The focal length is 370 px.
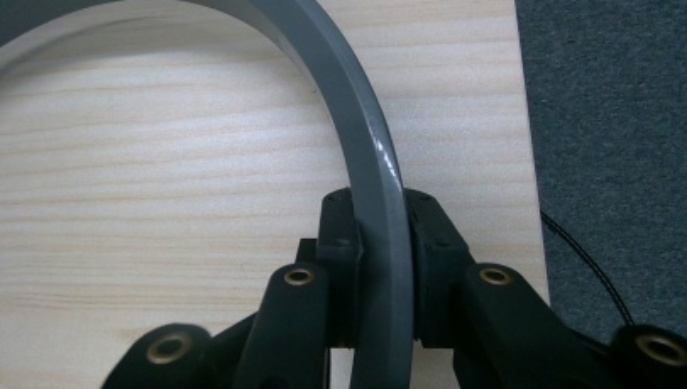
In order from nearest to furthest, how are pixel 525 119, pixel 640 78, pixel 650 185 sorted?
pixel 525 119, pixel 650 185, pixel 640 78

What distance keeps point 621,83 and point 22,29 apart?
95.5 cm

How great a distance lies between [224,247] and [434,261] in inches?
3.52

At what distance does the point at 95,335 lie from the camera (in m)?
0.135

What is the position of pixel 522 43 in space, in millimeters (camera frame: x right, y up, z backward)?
(402, 342, -821)

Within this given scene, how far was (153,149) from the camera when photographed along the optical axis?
151 millimetres

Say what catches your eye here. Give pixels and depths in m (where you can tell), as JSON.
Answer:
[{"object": "grey ring", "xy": [359, 136]}, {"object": "counter", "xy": [156, 202], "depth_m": 0.144}]

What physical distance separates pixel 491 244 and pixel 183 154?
120 mm

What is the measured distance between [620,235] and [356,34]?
776 mm

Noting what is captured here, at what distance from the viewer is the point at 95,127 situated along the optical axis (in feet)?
0.519

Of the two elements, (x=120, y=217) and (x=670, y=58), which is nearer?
(x=120, y=217)

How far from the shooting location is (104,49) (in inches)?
6.65

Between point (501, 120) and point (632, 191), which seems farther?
point (632, 191)

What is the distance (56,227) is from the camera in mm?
149

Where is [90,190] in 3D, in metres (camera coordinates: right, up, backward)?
(-0.104, 0.002, -0.151)

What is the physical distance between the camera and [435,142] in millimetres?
132

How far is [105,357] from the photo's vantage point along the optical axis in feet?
0.433

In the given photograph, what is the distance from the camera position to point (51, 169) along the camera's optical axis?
156 millimetres
